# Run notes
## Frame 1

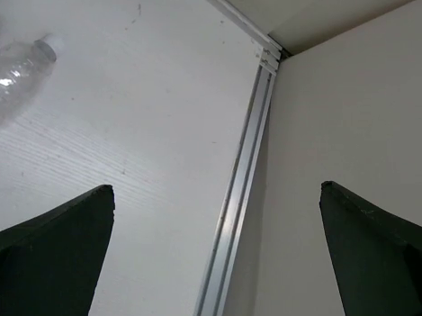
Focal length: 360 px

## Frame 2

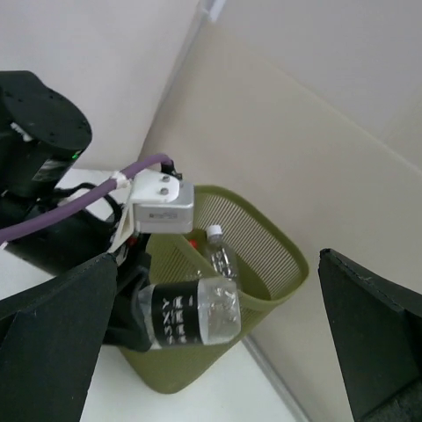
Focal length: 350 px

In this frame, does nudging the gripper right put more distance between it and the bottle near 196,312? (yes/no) Yes
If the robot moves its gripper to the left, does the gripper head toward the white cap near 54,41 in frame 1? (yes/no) Yes
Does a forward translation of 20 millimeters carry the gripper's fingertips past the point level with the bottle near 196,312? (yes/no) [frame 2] No
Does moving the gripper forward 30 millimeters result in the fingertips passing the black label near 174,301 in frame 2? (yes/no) No
